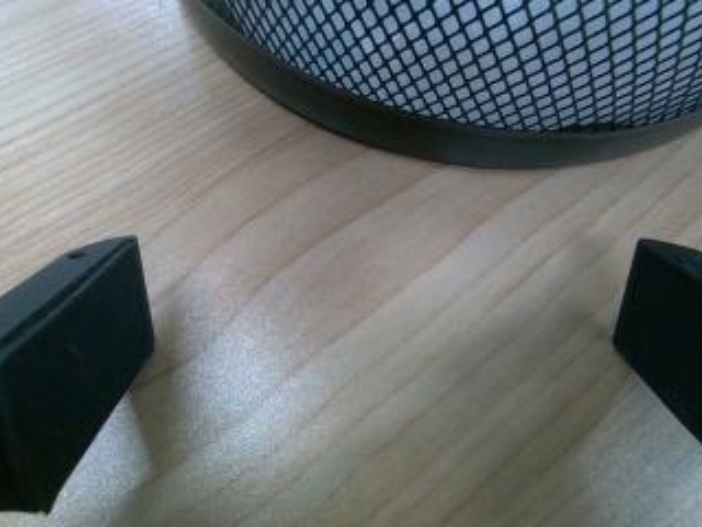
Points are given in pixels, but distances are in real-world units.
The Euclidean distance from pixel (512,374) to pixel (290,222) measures seven centimetres.
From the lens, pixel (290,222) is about fourteen centimetres away.
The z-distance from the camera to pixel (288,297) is thirteen centimetres.
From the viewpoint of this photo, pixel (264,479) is eleven centimetres away.
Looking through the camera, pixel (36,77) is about fifteen centimetres away.
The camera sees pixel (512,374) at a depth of twelve centimetres.
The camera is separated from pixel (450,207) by fourteen centimetres.
